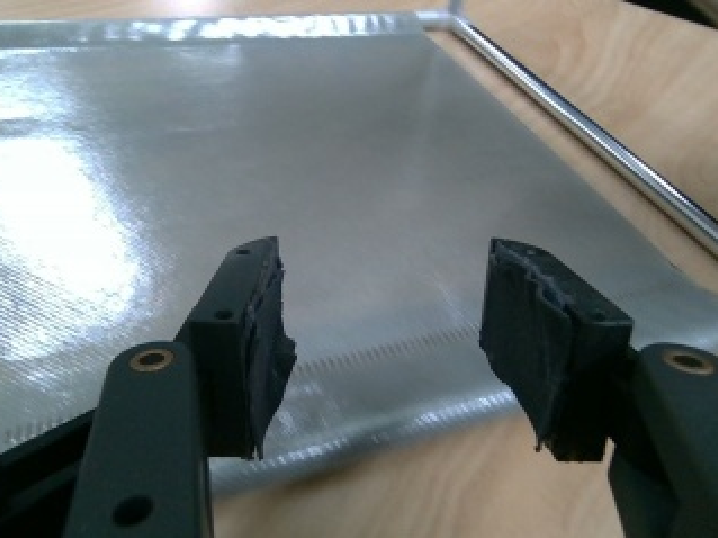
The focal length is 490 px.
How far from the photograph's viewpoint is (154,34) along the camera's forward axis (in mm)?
273

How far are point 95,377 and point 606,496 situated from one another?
0.132 m

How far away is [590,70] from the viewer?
31.1 cm

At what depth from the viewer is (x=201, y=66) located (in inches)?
9.95

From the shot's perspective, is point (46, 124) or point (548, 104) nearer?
point (46, 124)

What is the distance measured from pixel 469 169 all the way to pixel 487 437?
0.411 ft

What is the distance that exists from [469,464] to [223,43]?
0.835 ft

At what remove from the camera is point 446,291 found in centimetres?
16.6

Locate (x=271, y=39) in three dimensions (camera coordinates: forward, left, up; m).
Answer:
(0.287, 0.052, 0.136)

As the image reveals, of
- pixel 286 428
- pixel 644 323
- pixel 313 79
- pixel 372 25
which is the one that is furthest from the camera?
pixel 372 25

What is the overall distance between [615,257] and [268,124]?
6.03 inches

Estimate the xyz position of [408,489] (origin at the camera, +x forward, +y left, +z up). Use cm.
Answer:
(12.0, -1.2, -5.4)

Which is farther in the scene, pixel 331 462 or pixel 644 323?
pixel 644 323

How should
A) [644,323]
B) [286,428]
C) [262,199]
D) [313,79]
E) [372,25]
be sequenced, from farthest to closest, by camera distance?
[372,25], [313,79], [262,199], [644,323], [286,428]

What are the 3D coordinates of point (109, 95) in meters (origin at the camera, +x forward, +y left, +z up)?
(0.225, 0.118, 0.082)

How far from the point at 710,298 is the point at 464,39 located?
22.8 cm

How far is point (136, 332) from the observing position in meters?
0.133

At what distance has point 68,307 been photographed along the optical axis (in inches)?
5.42

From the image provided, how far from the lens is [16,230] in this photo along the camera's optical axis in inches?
6.31

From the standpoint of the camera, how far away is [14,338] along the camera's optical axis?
4.97 inches

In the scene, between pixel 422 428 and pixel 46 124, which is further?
pixel 46 124

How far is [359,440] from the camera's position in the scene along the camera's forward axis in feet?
0.401

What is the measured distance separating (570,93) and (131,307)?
0.261 metres
